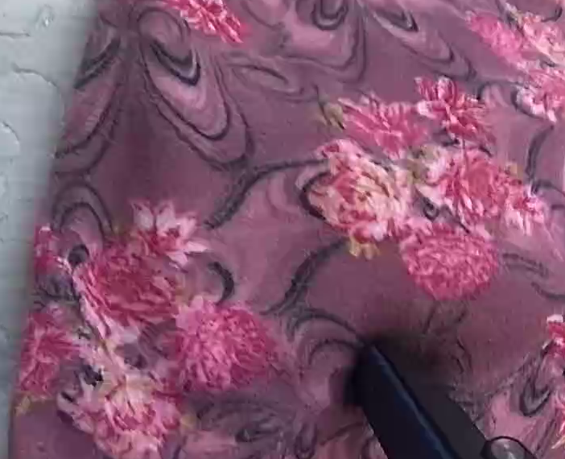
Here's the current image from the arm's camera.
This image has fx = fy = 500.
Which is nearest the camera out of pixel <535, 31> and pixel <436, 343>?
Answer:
pixel <436, 343>
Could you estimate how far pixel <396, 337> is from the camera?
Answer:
112 mm
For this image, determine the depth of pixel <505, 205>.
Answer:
128 mm
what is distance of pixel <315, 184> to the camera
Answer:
113 mm
